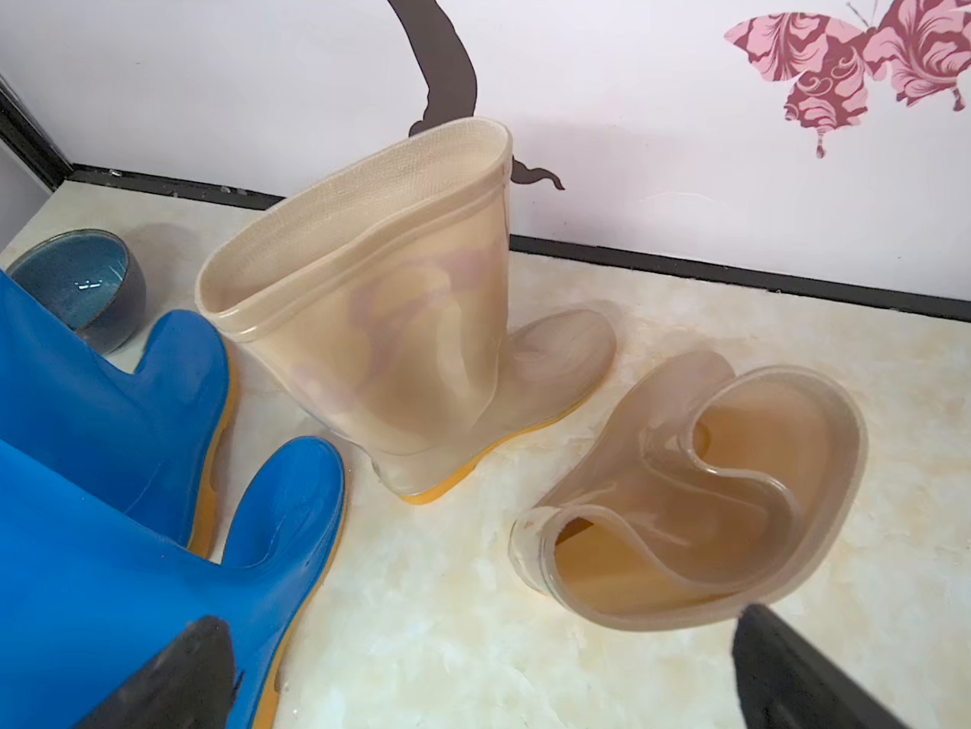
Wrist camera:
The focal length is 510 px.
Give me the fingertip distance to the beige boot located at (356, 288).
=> 183 millimetres
